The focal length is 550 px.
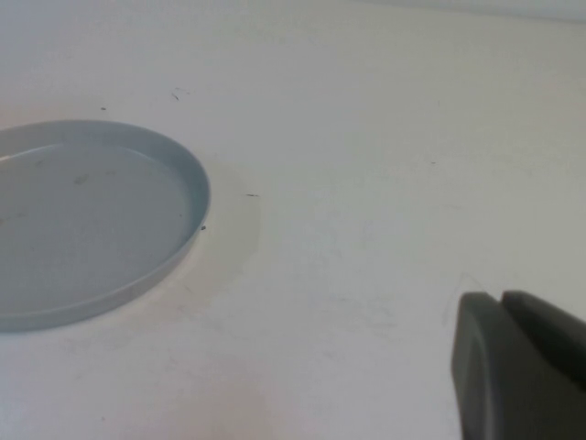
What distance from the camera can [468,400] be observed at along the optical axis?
0.363ft

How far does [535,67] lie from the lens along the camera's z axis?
583mm

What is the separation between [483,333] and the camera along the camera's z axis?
98 mm

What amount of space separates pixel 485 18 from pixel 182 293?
57.2 centimetres

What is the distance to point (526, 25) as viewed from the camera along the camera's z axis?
0.683 m

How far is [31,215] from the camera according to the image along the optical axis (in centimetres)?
33.8

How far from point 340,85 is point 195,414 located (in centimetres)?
35.1

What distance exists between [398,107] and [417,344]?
0.261 m

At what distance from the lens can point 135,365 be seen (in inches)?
10.35

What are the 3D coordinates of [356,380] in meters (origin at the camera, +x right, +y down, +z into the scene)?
(0.035, 0.075, 0.267)

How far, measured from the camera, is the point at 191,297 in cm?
29.8

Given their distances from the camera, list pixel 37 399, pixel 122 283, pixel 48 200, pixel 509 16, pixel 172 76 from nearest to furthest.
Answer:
pixel 37 399 → pixel 122 283 → pixel 48 200 → pixel 172 76 → pixel 509 16

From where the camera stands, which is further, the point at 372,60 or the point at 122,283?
the point at 372,60

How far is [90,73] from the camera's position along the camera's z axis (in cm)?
47.9

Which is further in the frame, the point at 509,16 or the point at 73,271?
the point at 509,16

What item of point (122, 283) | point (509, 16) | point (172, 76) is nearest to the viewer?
point (122, 283)

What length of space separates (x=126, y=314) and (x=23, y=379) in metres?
0.055

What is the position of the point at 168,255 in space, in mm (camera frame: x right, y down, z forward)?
(-68, 17, 321)

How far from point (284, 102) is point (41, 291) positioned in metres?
0.263

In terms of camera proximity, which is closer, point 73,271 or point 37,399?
point 37,399

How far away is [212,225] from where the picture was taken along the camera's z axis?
1.134 ft

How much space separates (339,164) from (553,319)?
0.315 metres

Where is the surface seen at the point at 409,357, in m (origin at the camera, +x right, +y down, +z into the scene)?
(0.063, 0.066, 0.281)
